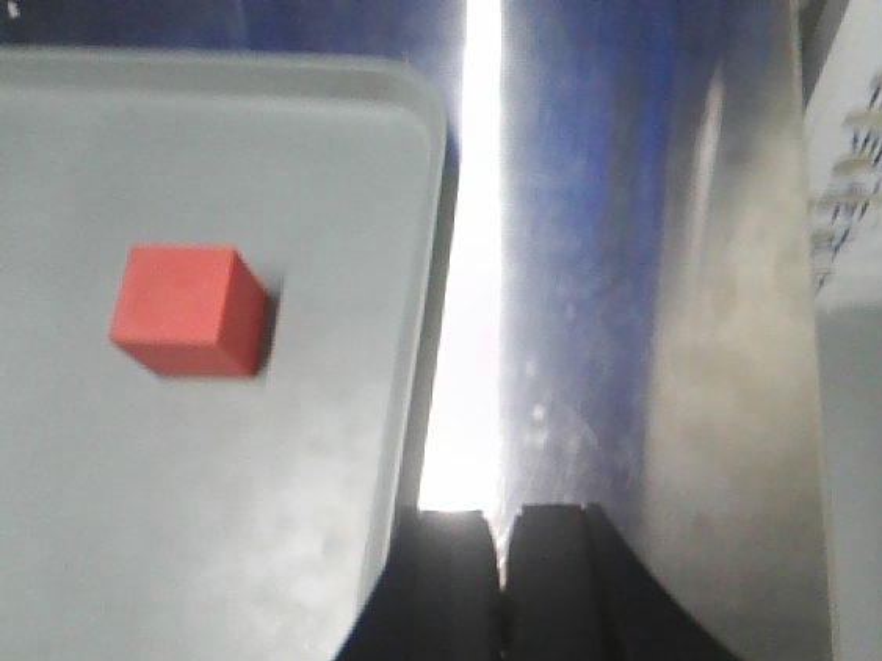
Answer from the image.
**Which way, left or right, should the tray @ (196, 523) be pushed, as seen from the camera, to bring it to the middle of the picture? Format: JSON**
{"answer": "right"}

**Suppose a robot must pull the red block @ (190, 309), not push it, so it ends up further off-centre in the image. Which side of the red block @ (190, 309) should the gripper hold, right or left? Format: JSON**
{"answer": "left"}

